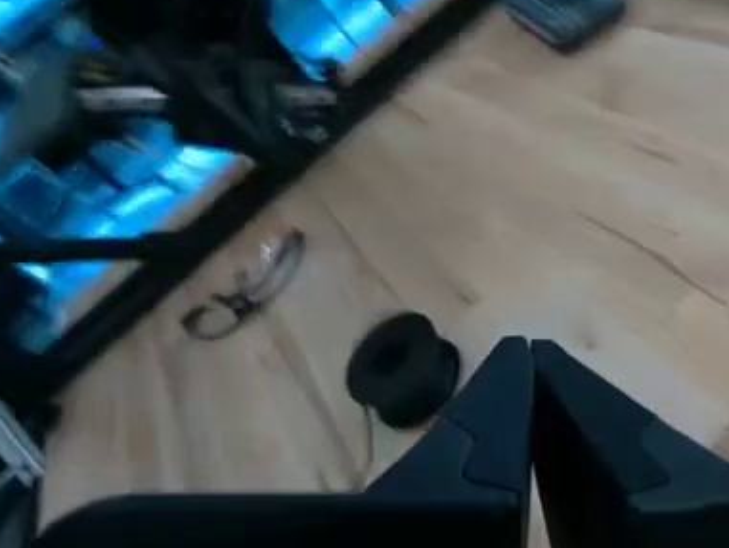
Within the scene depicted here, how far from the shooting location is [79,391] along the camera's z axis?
0.70 meters

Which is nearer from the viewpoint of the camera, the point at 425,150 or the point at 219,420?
the point at 219,420

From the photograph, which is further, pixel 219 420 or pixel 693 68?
pixel 219 420

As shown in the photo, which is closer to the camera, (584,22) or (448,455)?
(448,455)

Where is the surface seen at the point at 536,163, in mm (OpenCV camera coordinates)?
(136, -87, 472)

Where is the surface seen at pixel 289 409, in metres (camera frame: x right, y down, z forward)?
(-0.052, 0.099, 0.474)

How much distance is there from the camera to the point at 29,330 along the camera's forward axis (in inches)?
29.17

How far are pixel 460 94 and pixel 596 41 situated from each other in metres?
0.14

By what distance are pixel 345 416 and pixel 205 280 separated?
304 mm

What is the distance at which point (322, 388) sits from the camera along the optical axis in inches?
18.37

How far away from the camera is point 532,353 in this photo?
95 mm

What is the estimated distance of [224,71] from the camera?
44.2 cm

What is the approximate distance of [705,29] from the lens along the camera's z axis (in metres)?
0.44

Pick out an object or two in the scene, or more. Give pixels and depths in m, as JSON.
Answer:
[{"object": "reel", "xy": [404, 370], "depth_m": 0.379}]

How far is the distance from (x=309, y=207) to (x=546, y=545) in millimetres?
430

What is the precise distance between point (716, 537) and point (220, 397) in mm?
525

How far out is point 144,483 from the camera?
53.0 centimetres

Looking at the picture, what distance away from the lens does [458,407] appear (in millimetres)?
76
